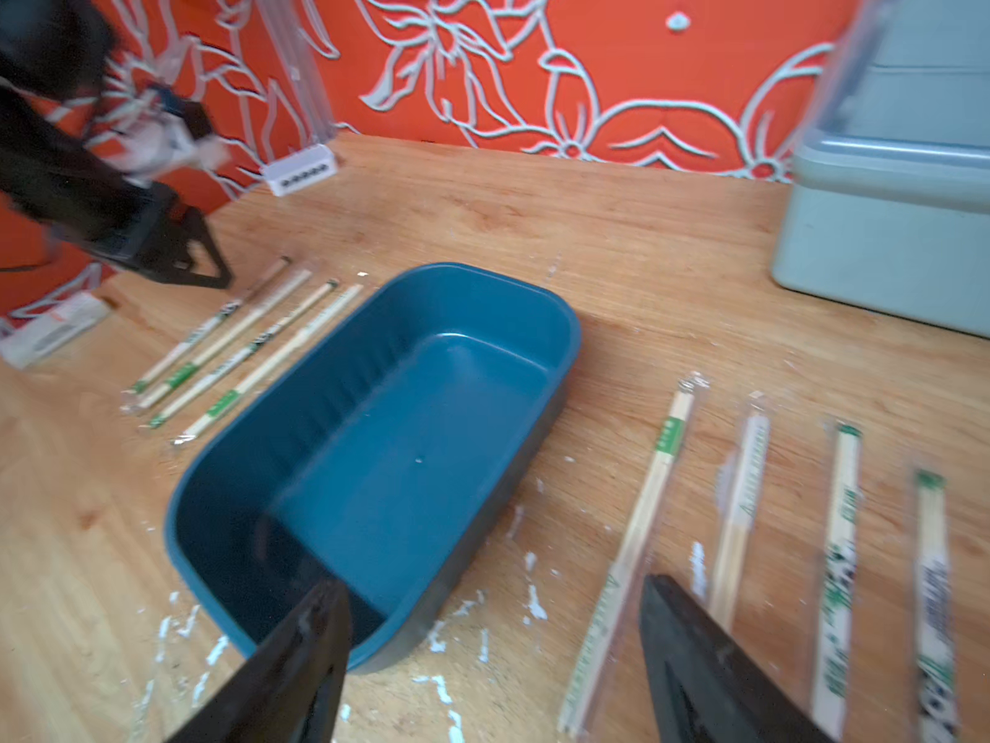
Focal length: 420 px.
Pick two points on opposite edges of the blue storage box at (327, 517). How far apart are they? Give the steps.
Real span ≈ 25.3 cm
Opposite edges: (243, 654), (480, 270)
Span in pixels = √((480 - 243)² + (654 - 270)²) = 451 px
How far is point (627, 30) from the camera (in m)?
0.468
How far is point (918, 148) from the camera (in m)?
0.234
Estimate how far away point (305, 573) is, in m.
0.253
